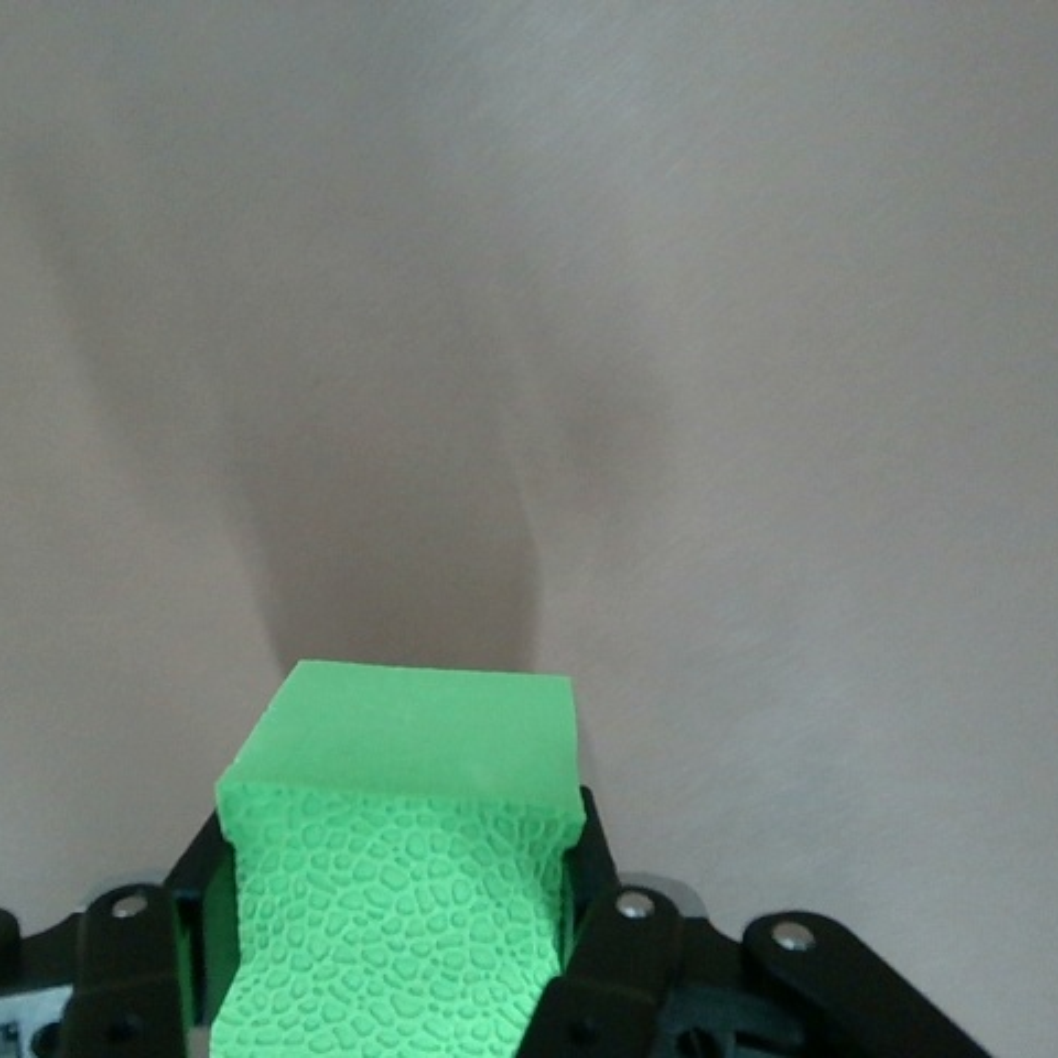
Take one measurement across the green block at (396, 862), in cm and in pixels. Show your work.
Physical size ≈ 5.0 cm
Endpoints: (237, 858), (561, 867)
Size in the image = sqrt((561 - 237)^2 + (867 - 858)^2) = 324 px
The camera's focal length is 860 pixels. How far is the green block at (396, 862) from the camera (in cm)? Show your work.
Depth = focal length * physical size / size in the image = 860 * 5.0 / 324 = 13.3 cm
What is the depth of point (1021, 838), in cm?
21.5
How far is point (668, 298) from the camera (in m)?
0.204
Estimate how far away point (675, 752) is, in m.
0.225
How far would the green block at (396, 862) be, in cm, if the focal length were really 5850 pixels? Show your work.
Depth = focal length * physical size / size in the image = 5850 * 5.0 / 324 = 90.3 cm
